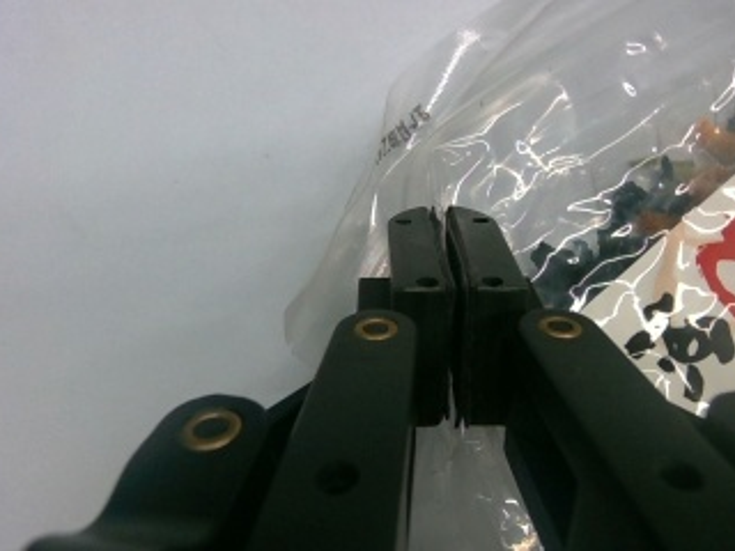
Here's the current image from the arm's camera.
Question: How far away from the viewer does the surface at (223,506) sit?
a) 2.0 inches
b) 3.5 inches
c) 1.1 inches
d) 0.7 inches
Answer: a) 2.0 inches

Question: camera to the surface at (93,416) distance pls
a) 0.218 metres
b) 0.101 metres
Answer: b) 0.101 metres

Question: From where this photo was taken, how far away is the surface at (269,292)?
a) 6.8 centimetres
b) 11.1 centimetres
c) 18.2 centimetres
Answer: b) 11.1 centimetres

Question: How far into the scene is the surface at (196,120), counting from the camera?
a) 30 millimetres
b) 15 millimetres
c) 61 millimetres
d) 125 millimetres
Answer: d) 125 millimetres

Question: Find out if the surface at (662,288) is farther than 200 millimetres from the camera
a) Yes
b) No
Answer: b) No

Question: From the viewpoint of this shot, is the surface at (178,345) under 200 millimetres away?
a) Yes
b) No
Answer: a) Yes

